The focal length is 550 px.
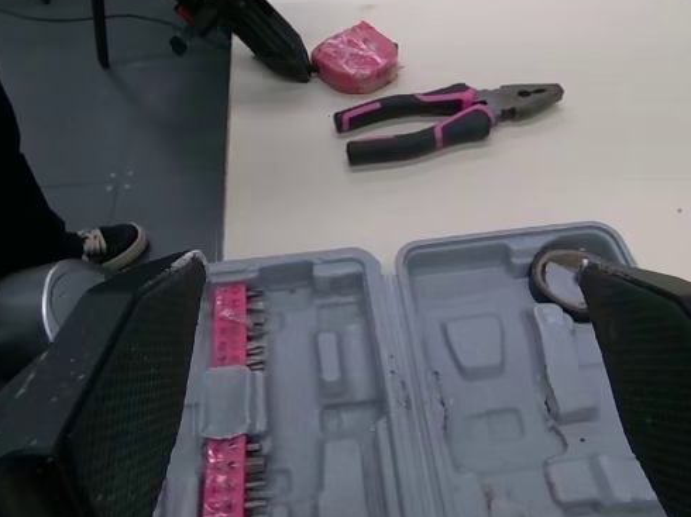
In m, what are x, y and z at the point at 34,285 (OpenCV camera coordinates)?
(-0.193, 0.017, 0.345)

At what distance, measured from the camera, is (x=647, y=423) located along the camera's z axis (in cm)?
8.1

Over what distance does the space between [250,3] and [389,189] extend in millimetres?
164

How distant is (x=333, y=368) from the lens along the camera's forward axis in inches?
10.05

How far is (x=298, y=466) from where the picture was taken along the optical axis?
23.2 centimetres

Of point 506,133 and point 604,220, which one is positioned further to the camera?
point 506,133

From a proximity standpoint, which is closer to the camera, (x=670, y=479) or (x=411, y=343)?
(x=670, y=479)

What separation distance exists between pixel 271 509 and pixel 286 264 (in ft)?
0.369

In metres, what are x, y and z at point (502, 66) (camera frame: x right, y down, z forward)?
(0.115, -0.140, 0.395)

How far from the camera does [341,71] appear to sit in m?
0.377

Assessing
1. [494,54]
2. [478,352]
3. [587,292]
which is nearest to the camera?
[587,292]

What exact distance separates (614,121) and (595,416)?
0.210 m

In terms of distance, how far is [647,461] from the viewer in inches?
3.23

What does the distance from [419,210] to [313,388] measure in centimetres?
12.4

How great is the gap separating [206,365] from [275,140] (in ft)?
0.539

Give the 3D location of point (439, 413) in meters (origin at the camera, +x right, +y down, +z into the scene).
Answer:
(0.040, 0.067, 0.240)

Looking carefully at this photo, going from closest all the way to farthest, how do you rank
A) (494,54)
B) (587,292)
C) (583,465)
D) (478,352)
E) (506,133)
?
(587,292) → (583,465) → (478,352) → (506,133) → (494,54)

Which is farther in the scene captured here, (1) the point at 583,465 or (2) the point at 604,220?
(2) the point at 604,220

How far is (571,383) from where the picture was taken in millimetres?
247

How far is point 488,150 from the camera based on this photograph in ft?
1.137

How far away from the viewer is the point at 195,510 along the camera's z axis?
8.62 inches

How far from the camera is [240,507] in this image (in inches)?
8.47
